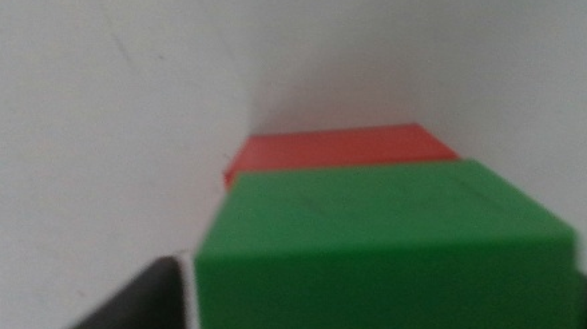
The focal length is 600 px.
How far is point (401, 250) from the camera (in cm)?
10.1
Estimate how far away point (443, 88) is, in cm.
17.8
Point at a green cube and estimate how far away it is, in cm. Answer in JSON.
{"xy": [387, 272], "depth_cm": 10.0}
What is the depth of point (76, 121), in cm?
17.4
